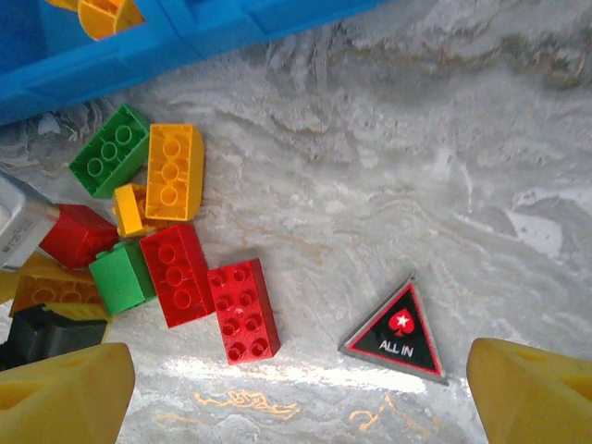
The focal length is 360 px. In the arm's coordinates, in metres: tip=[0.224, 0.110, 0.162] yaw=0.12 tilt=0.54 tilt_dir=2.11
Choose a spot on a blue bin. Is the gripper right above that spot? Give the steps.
Blue bin: pixel (54, 68)
Spot straight below the gripper: (353, 286)
Offset right in the image ≈ -0.176 m
Offset up in the image ≈ 0.139 m
Image right, in the arm's axes = (cos(yaw), sin(yaw)) = (cos(0.12), sin(0.12)) = (0.993, 0.120)
Image up, in the arm's axes = (-sin(yaw), cos(yaw)) = (-0.120, 0.993)
Move = offset right × image right + offset up × image up = -0.176 × (0.993, 0.120) + 0.139 × (-0.120, 0.993) = (-0.191, 0.117) m
New position = tip + move = (0.224, 0.110) + (-0.191, 0.117) = (0.033, 0.227) m
Length of the move = √((-0.191)² + 0.117²) = 0.224 m
Lined up (within 0.02 m)? 0.224 ≥ 0.02, so no
